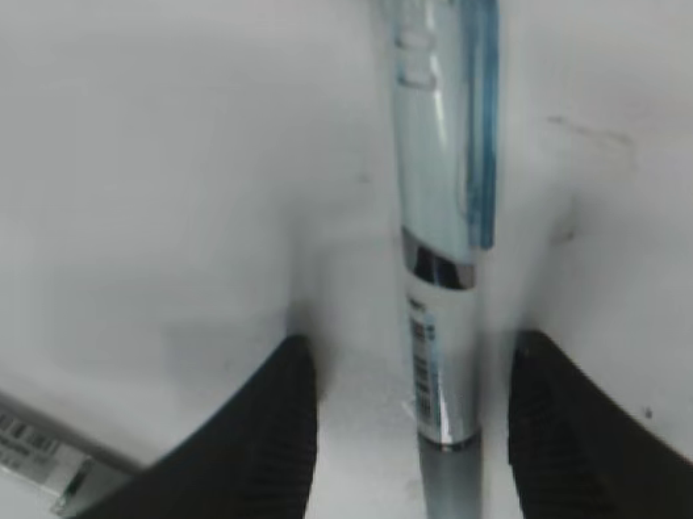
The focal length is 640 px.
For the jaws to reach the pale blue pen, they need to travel 0 centimeters to the right, 6 centimeters up and 1 centimeter back.
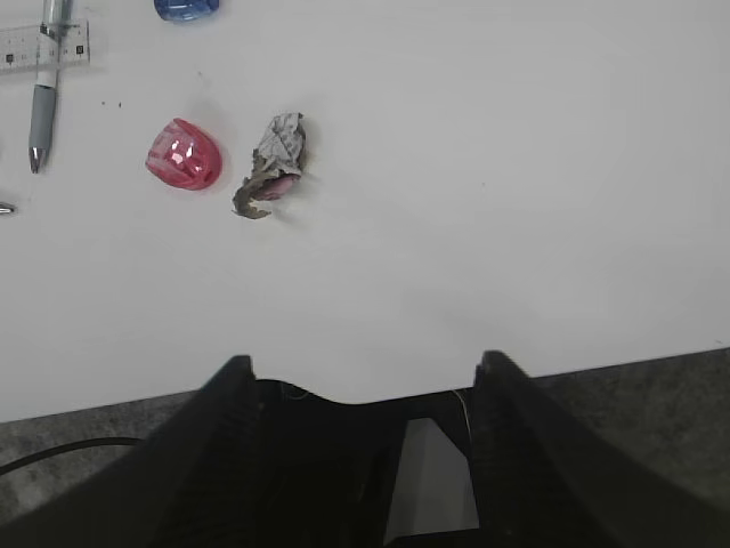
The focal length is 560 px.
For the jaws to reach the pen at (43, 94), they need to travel 20 centimeters to the left, 2 centimeters up and 27 centimeters forward.
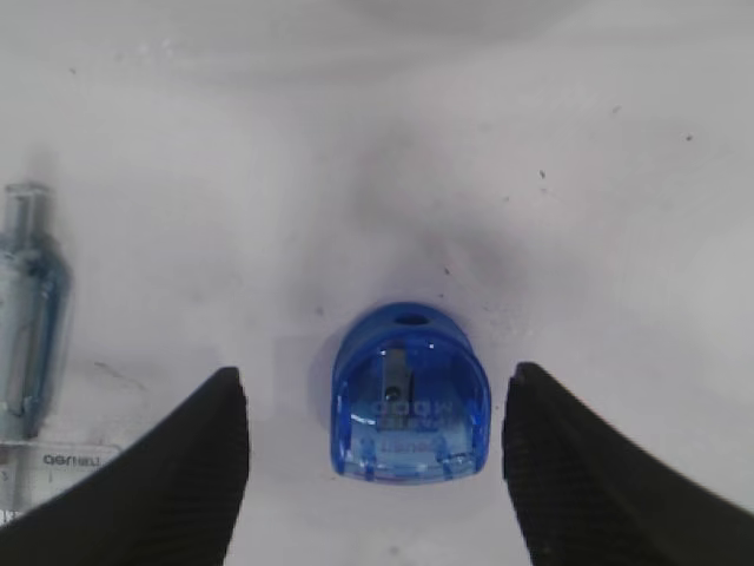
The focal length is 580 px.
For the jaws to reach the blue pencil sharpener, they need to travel 1 centimeter to the right, 1 centimeter down and 0 centimeters forward.
